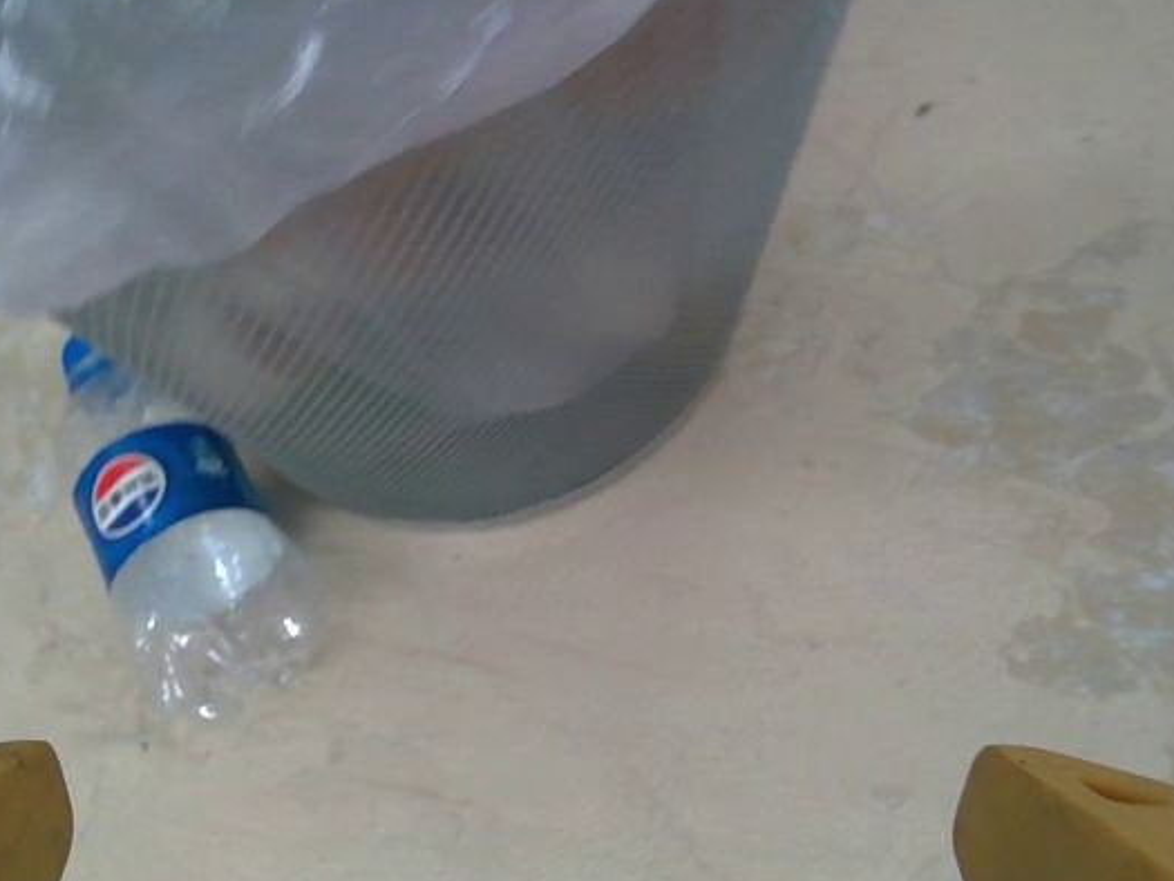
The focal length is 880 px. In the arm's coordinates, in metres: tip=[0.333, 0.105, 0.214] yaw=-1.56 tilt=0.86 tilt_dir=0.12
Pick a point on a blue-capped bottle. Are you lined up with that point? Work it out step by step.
Blue-capped bottle: at (204, 575)
Going straight down, the gripper lands at: (600, 809)
Error right in the picture ≈ -0.111 m
Error up in the picture ≈ 0.063 m
Picture right, in the arm's axes = (cos(yaw), sin(yaw)) = (cos(-1.56), sin(-1.56)) = (0.011, -1.000)
Picture up, in the arm's axes = (-sin(yaw), cos(yaw)) = (1.000, 0.011)
Move = error right × picture right + error up × picture up = -0.111 × (0.011, -1.000) + 0.063 × (1.000, 0.011) = (0.062, 0.112) m
New position = tip + move = (0.333, 0.105) + (0.062, 0.112) = (0.395, 0.217) m
Length of the move = √(0.062² + 0.112²) = 0.128 m
Lined up (within 0.02 m)? 0.128 ≥ 0.02, so no
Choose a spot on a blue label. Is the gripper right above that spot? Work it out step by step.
Blue label: at (159, 475)
Going straight down, the gripper lands at: (600, 809)
Error right in the picture ≈ -0.130 m
Error up in the picture ≈ 0.096 m
Picture right, in the arm's axes = (cos(yaw), sin(yaw)) = (cos(-1.56), sin(-1.56)) = (0.011, -1.000)
Picture up, in the arm's axes = (-sin(yaw), cos(yaw)) = (1.000, 0.011)
Move = error right × picture right + error up × picture up = -0.130 × (0.011, -1.000) + 0.096 × (1.000, 0.011) = (0.095, 0.131) m
New position = tip + move = (0.333, 0.105) + (0.095, 0.131) = (0.428, 0.236) m
Length of the move = √(0.095² + 0.131²) = 0.162 m
Lined up (within 0.02 m)? 0.162 ≥ 0.02, so no
